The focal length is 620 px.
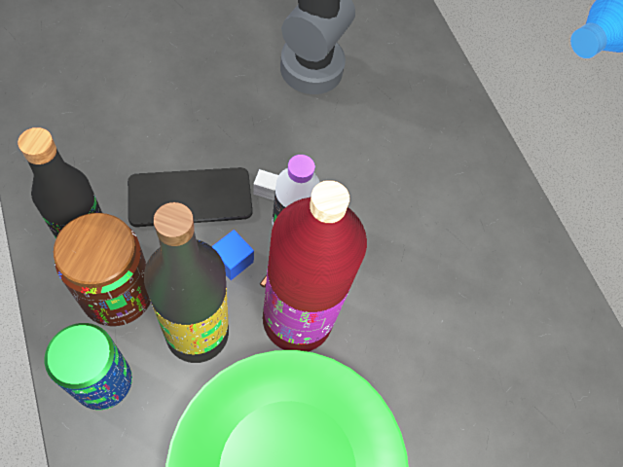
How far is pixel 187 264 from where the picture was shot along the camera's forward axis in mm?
526

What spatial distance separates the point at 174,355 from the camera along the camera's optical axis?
2.414 ft

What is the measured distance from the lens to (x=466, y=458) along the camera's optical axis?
2.359 feet

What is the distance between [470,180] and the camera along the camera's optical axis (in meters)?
0.89

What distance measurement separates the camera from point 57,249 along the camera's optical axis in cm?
63.3

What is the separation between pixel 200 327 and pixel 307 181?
207 mm

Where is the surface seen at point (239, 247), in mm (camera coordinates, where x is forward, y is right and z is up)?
(763, -88, -17)

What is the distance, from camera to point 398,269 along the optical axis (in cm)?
81.5

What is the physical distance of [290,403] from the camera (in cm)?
72.2

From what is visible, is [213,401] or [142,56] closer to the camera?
[213,401]

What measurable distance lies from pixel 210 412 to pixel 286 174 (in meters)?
0.28

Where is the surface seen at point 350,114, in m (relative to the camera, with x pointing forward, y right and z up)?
(0.916, 0.058, 0.176)

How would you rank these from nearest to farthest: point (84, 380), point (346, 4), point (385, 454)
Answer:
point (84, 380) → point (385, 454) → point (346, 4)

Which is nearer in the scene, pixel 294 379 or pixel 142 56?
pixel 294 379

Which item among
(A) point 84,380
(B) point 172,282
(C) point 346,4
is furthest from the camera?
(C) point 346,4

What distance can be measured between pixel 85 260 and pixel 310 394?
0.968ft

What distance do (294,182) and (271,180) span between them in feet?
0.37

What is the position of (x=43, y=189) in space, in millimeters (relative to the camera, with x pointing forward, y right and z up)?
(625, -270, 45)

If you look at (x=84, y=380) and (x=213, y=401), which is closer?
(x=84, y=380)

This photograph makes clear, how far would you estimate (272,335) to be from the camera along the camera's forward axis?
0.73 metres

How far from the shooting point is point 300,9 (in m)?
0.82

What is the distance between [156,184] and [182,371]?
25.2 centimetres

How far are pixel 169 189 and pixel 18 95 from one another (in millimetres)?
266
